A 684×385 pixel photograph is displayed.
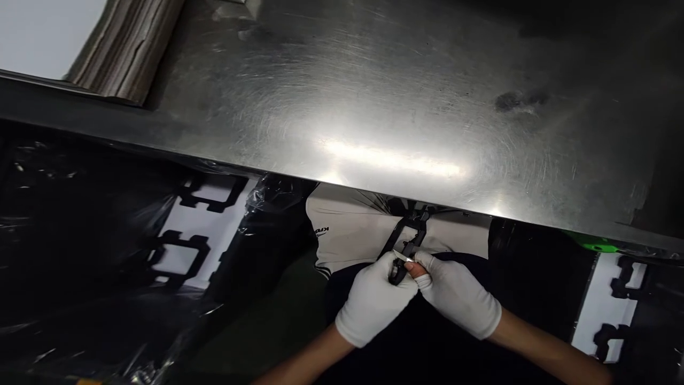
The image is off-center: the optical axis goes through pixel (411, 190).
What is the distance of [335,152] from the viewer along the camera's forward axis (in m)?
0.222

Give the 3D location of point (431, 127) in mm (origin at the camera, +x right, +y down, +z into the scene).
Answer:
(27, -116, 241)

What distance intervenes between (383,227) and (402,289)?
0.559 feet

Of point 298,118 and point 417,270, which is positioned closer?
point 298,118

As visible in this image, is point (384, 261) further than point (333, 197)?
No

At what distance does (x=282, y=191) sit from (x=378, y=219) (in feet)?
0.657

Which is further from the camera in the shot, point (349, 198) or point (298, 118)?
point (349, 198)

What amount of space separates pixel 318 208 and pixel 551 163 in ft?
1.427

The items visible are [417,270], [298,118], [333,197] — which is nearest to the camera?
[298,118]

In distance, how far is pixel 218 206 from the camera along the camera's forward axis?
52.1 centimetres

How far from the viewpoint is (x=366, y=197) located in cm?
39.7

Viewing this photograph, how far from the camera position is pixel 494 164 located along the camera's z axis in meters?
0.253

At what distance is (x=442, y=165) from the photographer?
24.0 centimetres

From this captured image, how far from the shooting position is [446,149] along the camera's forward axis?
0.796 ft

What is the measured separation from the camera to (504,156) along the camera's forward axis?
25.4 cm

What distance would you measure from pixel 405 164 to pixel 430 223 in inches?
8.57

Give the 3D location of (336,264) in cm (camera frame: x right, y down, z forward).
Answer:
(-15.5, 20.0, 36.0)

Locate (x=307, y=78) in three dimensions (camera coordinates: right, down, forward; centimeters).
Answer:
(-13.2, -18.9, 22.1)

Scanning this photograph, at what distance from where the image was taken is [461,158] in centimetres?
24.6

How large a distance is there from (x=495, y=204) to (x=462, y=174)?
0.076m

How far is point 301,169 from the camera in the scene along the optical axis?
8.53 inches

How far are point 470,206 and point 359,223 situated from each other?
0.772 ft

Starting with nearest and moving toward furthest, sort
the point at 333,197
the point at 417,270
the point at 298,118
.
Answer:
the point at 298,118 < the point at 417,270 < the point at 333,197
